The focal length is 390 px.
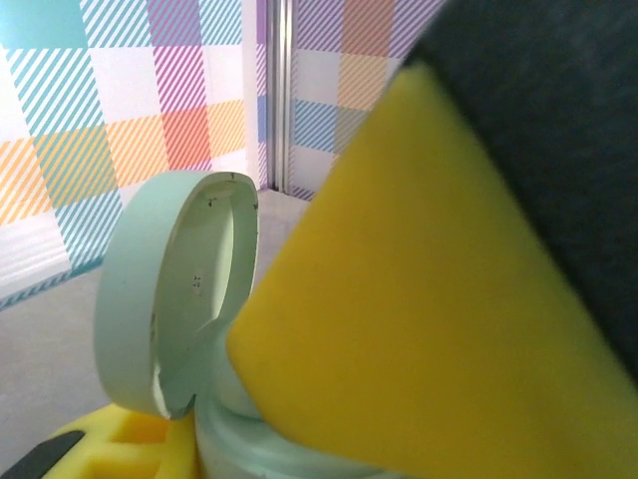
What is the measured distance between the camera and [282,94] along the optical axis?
73.2cm

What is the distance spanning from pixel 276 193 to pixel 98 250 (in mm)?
330

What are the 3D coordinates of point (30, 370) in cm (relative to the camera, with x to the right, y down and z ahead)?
(-26.1, 12.0, 35.7)

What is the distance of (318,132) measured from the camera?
0.752 meters

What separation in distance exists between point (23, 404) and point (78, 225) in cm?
24.6

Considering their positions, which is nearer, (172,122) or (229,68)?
(172,122)

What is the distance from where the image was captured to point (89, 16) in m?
0.446

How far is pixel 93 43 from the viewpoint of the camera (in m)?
0.457

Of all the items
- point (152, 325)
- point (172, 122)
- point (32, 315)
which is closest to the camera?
point (152, 325)

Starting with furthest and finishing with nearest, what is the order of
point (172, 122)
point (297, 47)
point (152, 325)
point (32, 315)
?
1. point (297, 47)
2. point (172, 122)
3. point (32, 315)
4. point (152, 325)

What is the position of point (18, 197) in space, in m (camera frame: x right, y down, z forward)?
(-0.333, -0.049, 0.437)

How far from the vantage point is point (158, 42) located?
0.527 m

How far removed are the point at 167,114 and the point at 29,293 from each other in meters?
0.301

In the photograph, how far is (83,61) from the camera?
455 mm

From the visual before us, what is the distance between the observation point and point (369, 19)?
62.0 centimetres

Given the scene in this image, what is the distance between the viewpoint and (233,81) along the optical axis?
0.664 meters

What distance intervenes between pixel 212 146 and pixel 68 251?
282 mm

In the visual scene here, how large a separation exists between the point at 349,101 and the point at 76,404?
23.40 inches

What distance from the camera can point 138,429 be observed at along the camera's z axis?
66 millimetres

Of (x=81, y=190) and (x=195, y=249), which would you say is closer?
(x=195, y=249)

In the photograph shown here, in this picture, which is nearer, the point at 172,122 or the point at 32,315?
the point at 32,315

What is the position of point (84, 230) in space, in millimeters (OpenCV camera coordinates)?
(-302, -14, 513)

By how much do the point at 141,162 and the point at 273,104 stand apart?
11.59 inches
